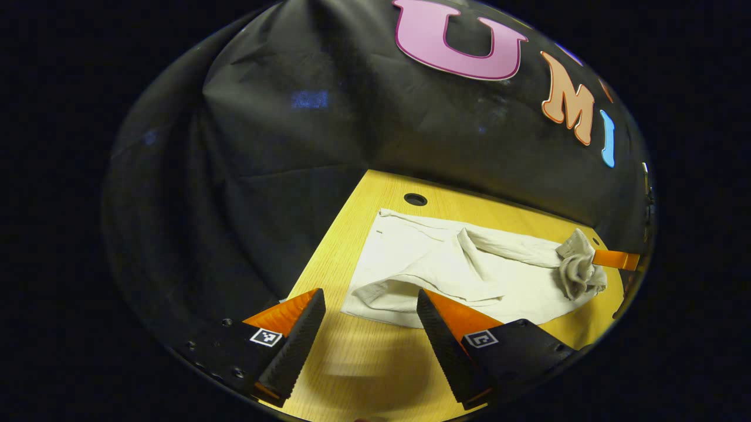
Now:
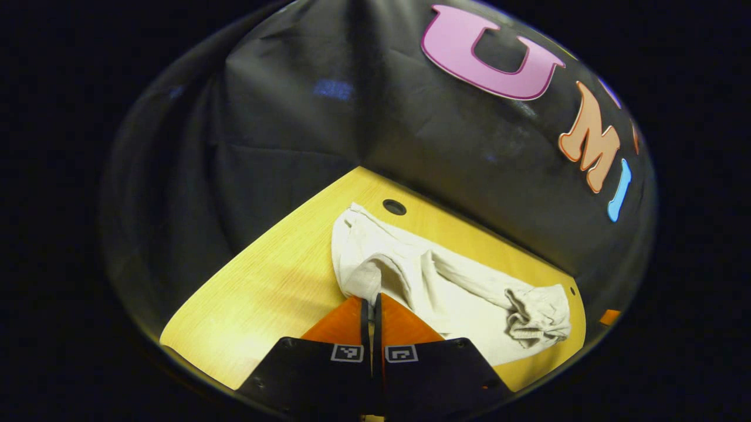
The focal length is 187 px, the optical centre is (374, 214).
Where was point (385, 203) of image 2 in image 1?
[406, 197]
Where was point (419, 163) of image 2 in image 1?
[425, 155]
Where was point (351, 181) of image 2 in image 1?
[368, 185]
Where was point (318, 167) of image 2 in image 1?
[331, 179]
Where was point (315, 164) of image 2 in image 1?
[328, 177]
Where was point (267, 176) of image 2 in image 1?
[284, 199]
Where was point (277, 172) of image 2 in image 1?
[292, 193]
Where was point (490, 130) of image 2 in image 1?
[481, 111]
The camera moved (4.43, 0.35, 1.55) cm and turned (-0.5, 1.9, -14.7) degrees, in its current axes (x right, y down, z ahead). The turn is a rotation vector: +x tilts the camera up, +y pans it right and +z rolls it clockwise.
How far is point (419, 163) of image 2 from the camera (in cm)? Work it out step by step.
Match in image 1: (425, 155)
Lens distortion: too large to triangulate
Estimated depth: about 40.1 cm
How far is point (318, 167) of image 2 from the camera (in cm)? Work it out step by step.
Match in image 1: (331, 179)
Lens distortion: too large to triangulate
Estimated depth: about 43.5 cm
